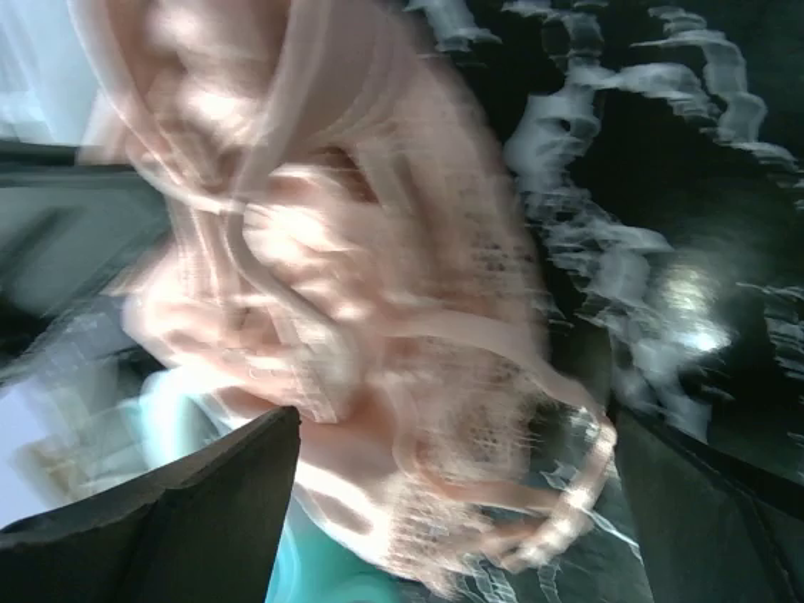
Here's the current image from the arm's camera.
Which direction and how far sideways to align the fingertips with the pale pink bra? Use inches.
That's 1.1 inches to the left.
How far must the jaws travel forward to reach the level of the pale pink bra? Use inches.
0.9 inches ahead.
